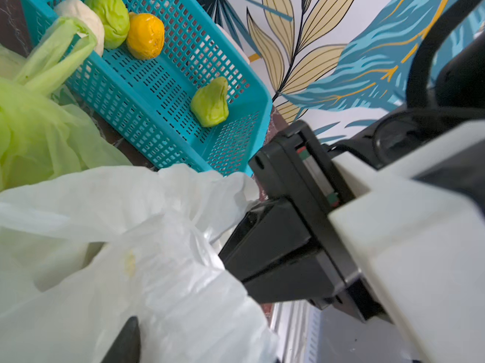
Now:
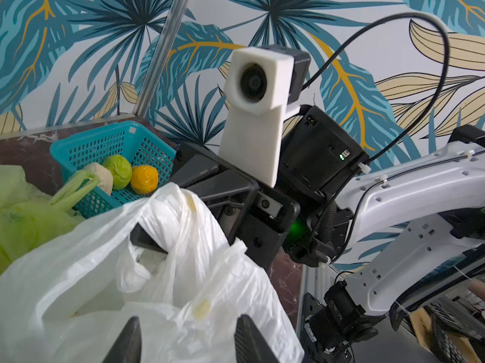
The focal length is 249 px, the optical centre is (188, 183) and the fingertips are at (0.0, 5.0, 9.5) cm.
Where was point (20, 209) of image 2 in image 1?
out of view
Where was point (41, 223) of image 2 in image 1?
[16, 117]
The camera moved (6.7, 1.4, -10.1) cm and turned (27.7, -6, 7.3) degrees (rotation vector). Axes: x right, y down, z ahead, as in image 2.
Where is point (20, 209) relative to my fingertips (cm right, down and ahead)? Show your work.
In image 1: out of view, so can't triangulate
Depth by eye: about 26.8 cm
Right of the camera: about -18.1 cm
Down from the camera: about 2.6 cm
Offset = (right, down, depth) - fingertips = (-18.1, 2.6, 26.8) - (0.0, 5.0, 9.5) = (-18.1, -2.4, 17.3) cm
Is that point where the fingertips would close? no
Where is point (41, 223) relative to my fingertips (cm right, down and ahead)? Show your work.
In image 1: (16, 117)
Lens distortion: small, but non-square pixels can throw off triangulation
Depth by eye: about 27.0 cm
Right of the camera: about -15.9 cm
Down from the camera: about 4.1 cm
Offset = (right, down, depth) - fingertips = (-15.9, 4.1, 27.0) - (0.0, 5.0, 9.5) = (-15.9, -0.9, 17.5) cm
Is that point where the fingertips would close? no
